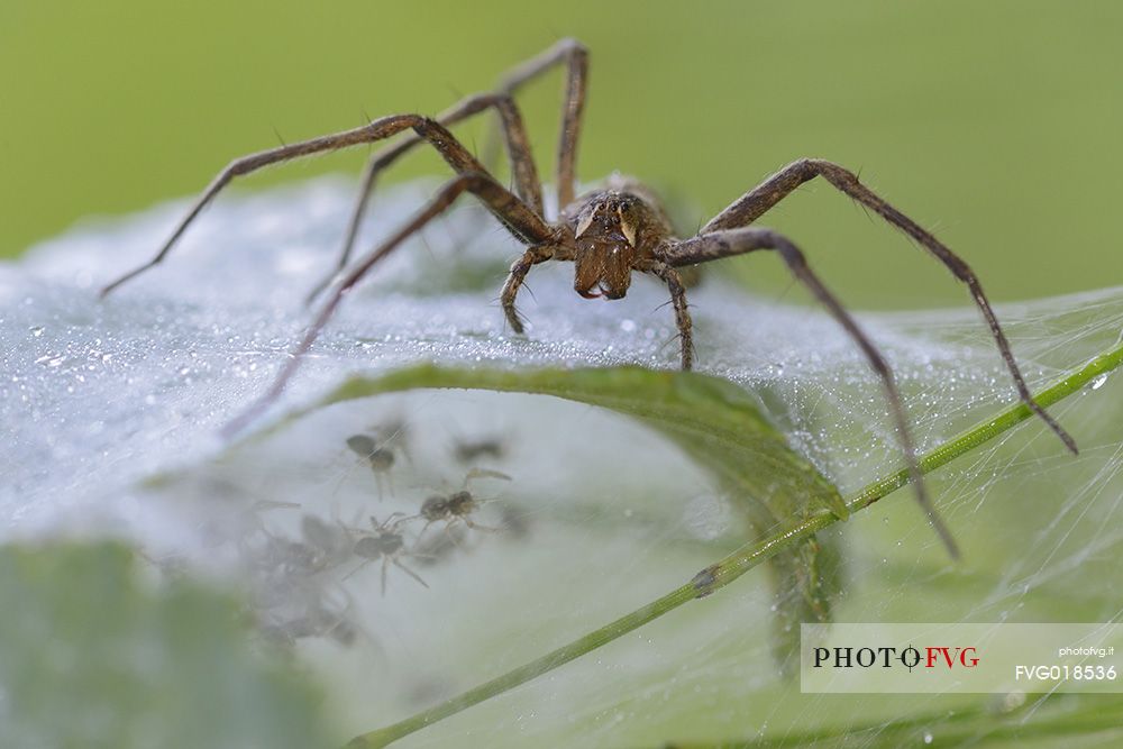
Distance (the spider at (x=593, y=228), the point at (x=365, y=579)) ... 0.9 inches
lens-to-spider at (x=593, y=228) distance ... 2.5 inches
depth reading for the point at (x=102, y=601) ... 1.6 inches
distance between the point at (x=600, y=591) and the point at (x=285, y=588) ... 0.4 inches
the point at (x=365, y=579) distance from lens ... 1.9 inches
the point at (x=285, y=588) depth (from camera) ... 1.8 inches
